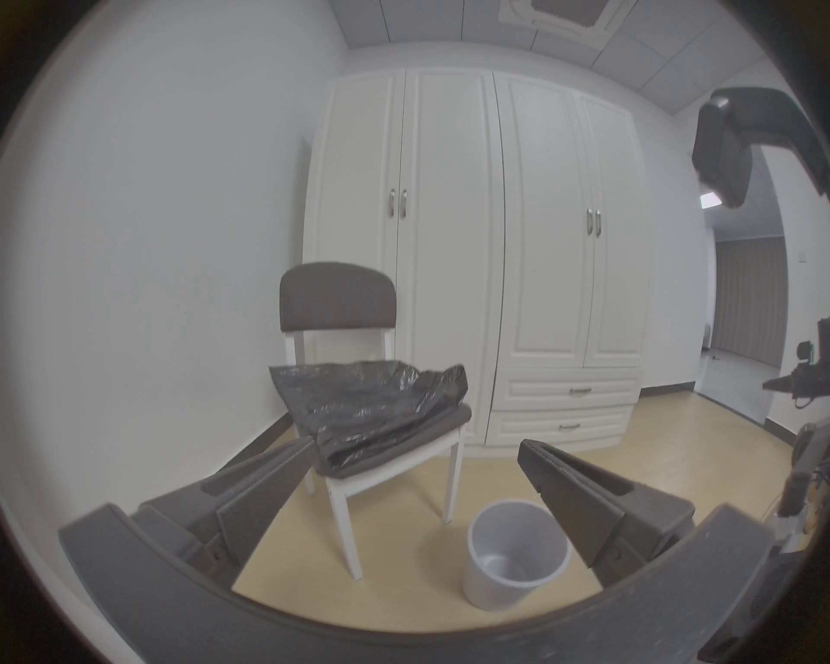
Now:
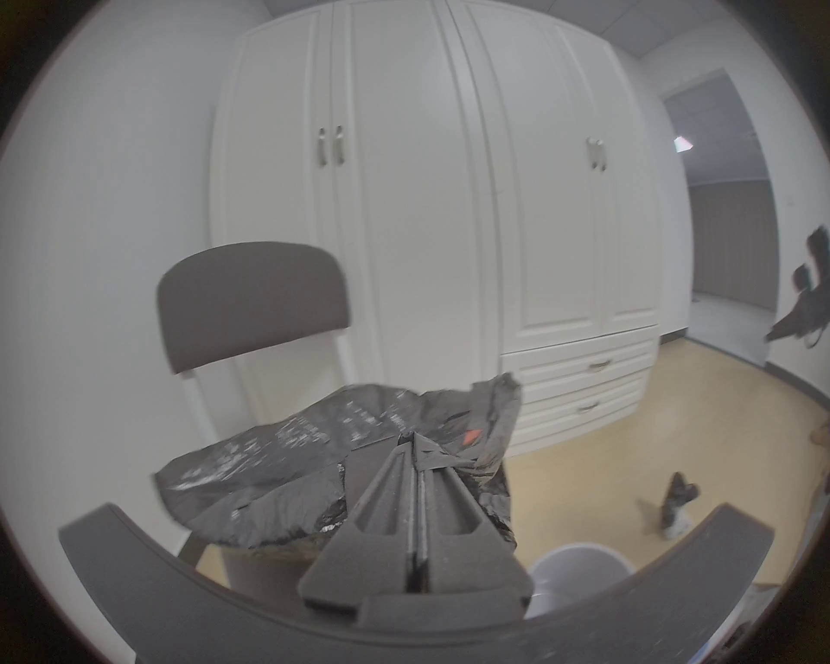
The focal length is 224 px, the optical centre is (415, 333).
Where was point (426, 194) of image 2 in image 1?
[458, 248]
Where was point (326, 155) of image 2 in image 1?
[394, 209]
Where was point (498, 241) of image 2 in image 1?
[504, 285]
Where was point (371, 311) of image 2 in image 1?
[409, 321]
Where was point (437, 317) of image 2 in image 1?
[454, 332]
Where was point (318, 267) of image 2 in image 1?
[381, 286]
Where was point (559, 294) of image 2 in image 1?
[547, 328]
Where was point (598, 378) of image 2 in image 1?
[578, 402]
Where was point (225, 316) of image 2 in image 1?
[322, 305]
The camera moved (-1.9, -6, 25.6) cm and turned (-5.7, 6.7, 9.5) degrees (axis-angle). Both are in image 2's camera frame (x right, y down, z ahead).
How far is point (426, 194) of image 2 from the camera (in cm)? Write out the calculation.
Same point in image 1: (458, 248)
Lens distortion: too large to triangulate
Depth by eye ≈ 49.6 cm
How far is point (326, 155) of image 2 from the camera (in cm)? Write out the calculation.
Same point in image 1: (394, 209)
Lens distortion: too large to triangulate
Depth by eye ≈ 45.0 cm
